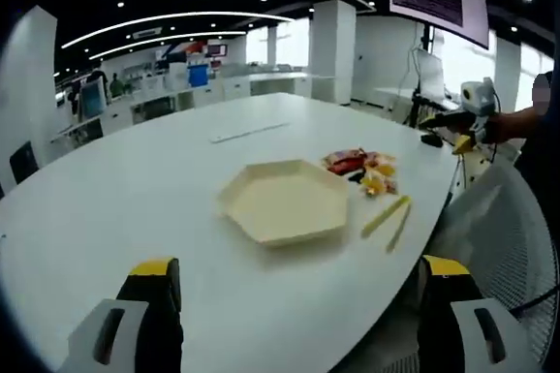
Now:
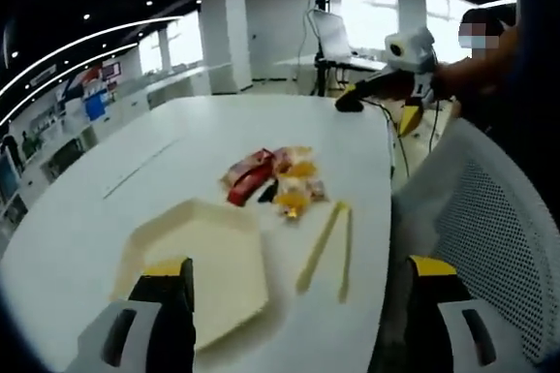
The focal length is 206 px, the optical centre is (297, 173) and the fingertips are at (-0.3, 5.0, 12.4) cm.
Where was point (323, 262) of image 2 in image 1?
[383, 226]
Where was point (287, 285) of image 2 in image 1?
[354, 230]
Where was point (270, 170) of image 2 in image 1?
[361, 164]
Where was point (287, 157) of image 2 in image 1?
[376, 159]
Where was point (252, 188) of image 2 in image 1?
[346, 170]
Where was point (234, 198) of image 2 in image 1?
[332, 171]
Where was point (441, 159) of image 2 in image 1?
[483, 183]
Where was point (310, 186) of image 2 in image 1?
[387, 182]
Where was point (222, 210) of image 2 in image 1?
[324, 173]
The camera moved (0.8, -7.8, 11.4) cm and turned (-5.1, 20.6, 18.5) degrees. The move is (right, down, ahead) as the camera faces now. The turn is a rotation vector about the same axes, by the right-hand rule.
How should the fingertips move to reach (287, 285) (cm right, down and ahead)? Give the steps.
Same point in image 1: (354, 230)
Lens distortion: too large to triangulate
Depth: about 20.3 cm
Right of the camera: about -1.1 cm
Down from the camera: about 12.4 cm
From the fingertips = (right, down, depth) - fingertips = (-1.1, 12.4, 20.3) - (-0.3, 5.0, 12.4) = (-0.8, 7.4, 7.9) cm
Between the fingers? no
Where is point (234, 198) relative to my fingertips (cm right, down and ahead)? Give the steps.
Same point in image 1: (332, 171)
Lens distortion: small
Without the rotation = (332, 171) rotated by (5.1, -20.6, -18.5) degrees = (253, 154)
Disparity in y = 154 - 198 = -44 px
Pixels from centre = 154 - 173 = -19 px
Depth = (focal length * move down - pixels from centre * move ahead) / disparity = (206 * (-7.8) - (-19) * 11.4) / (-44) = (-1606.8 - (-216.6)) / (-44) = -1390.2 / (-44) = 31.6 cm
Right of the camera: about -10.0 cm
Down from the camera: about 4.0 cm
From the fingertips = (right, down, depth) - fingertips = (-10.0, 4.0, 31.6) - (-0.3, 5.0, 12.4) = (-9.7, -1.0, 19.2) cm
Between the fingers? no
